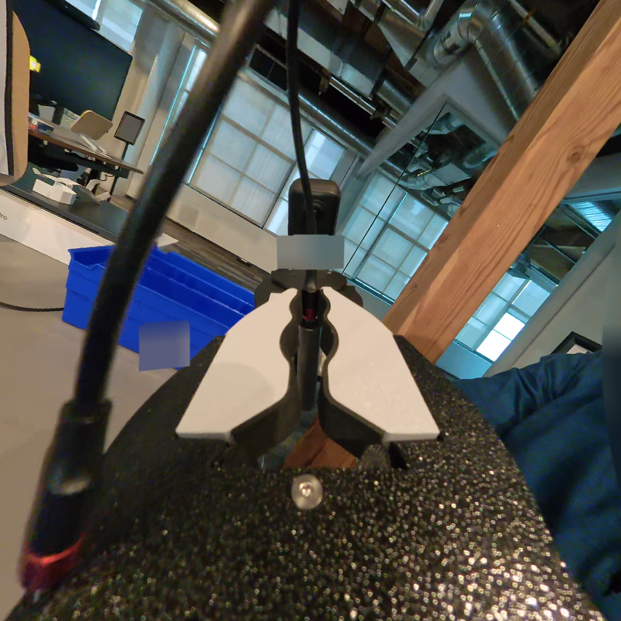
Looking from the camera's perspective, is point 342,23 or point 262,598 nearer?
point 262,598

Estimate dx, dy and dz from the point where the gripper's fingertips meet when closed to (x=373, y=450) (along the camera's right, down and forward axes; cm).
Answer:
(1.5, 4.1, -8.4)

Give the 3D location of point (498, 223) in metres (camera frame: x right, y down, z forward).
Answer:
(0.543, -0.251, 0.751)

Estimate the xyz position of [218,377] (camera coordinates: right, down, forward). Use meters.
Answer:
(-0.027, 0.020, 0.077)

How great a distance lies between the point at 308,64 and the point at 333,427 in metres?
4.671

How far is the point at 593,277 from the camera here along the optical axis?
176.2 centimetres

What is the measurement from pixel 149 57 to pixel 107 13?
971 millimetres

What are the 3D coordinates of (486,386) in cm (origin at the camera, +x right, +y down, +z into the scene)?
(28.5, 12.3, 42.2)

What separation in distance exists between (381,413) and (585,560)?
36.8 cm

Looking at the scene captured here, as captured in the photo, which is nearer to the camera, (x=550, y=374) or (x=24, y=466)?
(x=24, y=466)

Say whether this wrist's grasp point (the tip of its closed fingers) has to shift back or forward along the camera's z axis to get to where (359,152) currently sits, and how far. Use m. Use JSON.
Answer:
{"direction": "forward", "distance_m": 4.110}

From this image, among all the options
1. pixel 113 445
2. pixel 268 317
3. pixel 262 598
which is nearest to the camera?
pixel 262 598

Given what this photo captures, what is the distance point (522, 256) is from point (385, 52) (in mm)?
3790

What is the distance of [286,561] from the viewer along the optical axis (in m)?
0.041

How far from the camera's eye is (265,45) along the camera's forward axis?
362.6cm

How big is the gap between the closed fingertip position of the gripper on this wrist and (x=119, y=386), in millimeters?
299

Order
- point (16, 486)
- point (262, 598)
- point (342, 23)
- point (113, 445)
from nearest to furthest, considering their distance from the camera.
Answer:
1. point (262, 598)
2. point (113, 445)
3. point (16, 486)
4. point (342, 23)

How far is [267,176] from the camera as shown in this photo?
15.969 feet

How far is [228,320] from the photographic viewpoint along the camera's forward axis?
555 millimetres

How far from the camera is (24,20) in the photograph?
293.9 cm

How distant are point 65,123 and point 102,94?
2.628 feet

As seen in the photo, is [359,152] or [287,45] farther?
[359,152]

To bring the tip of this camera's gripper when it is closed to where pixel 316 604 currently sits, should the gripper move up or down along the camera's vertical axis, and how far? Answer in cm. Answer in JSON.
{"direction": "down", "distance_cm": 5.2}

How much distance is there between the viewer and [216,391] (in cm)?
7.3

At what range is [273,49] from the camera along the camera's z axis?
3621 millimetres

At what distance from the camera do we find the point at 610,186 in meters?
1.845

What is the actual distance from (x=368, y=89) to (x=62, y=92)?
12.001ft
